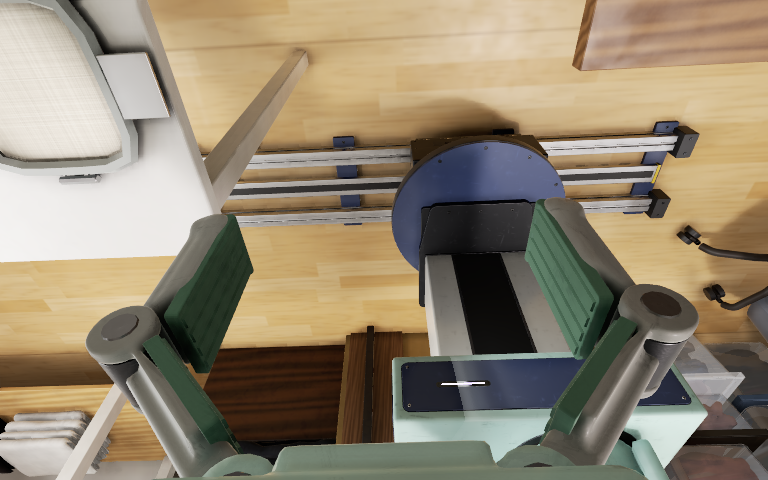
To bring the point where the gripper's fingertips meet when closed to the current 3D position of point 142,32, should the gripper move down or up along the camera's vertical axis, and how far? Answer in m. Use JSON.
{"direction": "up", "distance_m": 0.156}

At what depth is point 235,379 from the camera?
5.109 feet

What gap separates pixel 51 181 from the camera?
1.245 feet

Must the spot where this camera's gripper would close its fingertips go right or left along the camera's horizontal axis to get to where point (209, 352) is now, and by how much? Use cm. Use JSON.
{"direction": "left", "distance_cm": 4.8}

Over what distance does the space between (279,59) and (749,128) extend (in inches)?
50.92

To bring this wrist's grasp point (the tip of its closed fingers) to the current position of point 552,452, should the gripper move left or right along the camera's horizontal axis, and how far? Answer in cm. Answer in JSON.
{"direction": "right", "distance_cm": 2.7}

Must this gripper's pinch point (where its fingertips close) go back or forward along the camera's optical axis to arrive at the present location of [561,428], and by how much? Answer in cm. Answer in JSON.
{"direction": "back", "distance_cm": 6.2}

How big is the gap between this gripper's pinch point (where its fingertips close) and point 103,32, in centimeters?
31.2

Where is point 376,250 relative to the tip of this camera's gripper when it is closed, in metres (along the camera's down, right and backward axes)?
(0.038, -0.026, -1.236)

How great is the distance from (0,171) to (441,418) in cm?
50.5

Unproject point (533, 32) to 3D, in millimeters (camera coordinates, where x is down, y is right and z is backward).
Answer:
(-503, 362, -969)

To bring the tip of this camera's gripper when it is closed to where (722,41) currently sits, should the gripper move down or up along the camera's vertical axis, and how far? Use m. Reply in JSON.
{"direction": "up", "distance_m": 0.151}

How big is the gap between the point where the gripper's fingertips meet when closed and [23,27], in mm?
353

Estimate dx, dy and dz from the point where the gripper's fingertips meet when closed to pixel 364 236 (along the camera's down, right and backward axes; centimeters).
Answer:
(-1.0, -6.6, -120.0)

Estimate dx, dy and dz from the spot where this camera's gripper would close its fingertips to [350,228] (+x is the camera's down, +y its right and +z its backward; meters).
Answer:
(-0.036, -0.111, -1.181)

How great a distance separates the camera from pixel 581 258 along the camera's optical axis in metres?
0.104

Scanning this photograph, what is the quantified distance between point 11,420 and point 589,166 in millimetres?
2350

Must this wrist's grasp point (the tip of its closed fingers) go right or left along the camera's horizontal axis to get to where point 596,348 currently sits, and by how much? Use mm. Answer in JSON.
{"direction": "right", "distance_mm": 44}

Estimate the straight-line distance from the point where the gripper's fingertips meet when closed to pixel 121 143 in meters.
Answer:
0.330

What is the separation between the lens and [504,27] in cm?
96.3
